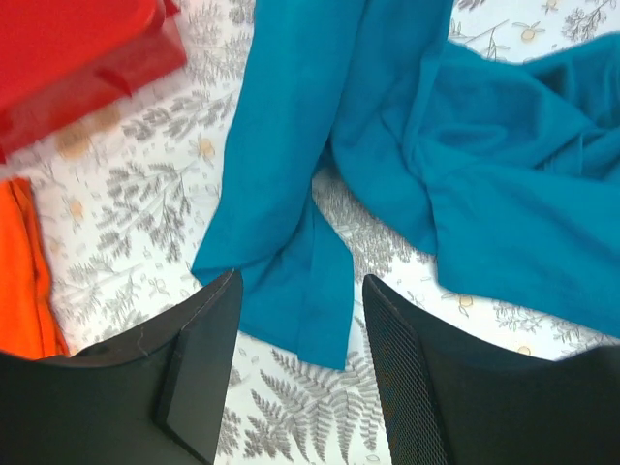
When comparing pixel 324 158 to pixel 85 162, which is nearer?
pixel 324 158

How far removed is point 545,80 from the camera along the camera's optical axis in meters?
0.248

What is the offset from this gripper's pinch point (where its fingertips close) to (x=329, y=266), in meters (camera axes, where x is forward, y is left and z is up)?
(0.132, -0.022, -0.005)

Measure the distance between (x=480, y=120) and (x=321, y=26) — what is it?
13.3 cm

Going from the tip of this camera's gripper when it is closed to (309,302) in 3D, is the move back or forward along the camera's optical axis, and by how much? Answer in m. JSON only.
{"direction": "forward", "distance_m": 0.131}

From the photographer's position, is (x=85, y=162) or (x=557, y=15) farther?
(x=85, y=162)

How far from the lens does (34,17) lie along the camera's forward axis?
336mm

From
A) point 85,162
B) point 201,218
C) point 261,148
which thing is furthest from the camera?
point 85,162

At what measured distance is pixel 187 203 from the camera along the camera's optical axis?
0.325 meters

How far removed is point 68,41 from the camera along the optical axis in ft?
1.078

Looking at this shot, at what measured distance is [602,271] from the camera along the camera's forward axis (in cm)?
24.9

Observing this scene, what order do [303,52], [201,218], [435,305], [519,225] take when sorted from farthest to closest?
[201,218] → [435,305] → [519,225] → [303,52]

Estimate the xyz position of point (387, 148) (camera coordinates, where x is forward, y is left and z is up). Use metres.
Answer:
(0.267, -0.060, 0.061)

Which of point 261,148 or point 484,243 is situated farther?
point 484,243

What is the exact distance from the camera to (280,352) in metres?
0.301

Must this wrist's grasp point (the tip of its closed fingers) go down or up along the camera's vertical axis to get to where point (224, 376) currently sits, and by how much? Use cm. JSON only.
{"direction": "down", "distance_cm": 2.7}

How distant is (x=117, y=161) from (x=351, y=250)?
22.4 cm

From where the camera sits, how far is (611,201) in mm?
240

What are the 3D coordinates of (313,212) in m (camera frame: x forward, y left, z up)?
(0.289, -0.008, 0.018)

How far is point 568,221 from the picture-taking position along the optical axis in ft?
0.819

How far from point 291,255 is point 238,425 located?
146 mm

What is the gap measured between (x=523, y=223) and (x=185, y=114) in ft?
0.921

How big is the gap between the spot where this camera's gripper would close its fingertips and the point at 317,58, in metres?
0.123

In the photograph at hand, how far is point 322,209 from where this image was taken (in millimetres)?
301

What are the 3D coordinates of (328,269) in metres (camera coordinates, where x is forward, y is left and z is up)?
(0.281, -0.020, -0.025)

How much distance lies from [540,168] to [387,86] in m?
0.114

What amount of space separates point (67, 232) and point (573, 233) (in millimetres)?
411
